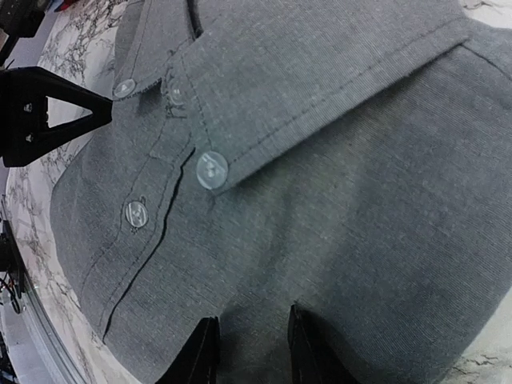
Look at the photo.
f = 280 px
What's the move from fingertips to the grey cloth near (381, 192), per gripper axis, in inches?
Should be 1.5 in to the right, 2.1 in up and 0.3 in forward.
